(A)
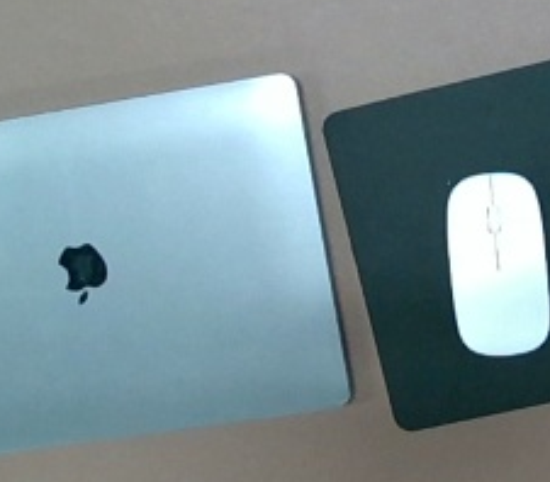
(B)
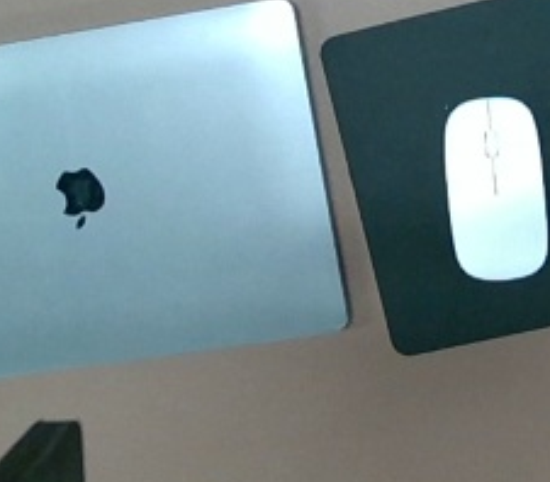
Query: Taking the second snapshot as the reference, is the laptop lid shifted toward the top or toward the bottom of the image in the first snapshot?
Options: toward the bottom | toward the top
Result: toward the bottom
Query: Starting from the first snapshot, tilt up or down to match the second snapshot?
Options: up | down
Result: down
